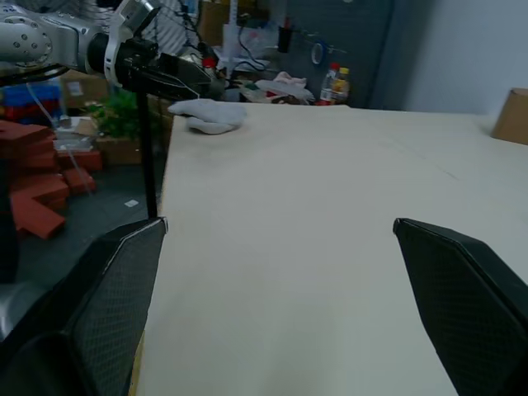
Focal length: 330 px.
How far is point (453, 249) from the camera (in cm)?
7.4
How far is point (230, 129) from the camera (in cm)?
52.7
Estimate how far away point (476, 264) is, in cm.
6.7
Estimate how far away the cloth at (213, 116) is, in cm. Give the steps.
Real size: about 12.5 cm
Edges: (168, 109), (242, 122)
Size in the image = sqrt((242 - 168)^2 + (122 - 109)^2) = 75 px
Depth = focal length * real size / size in the image = 330 * 12.5 / 75 = 55.0 cm
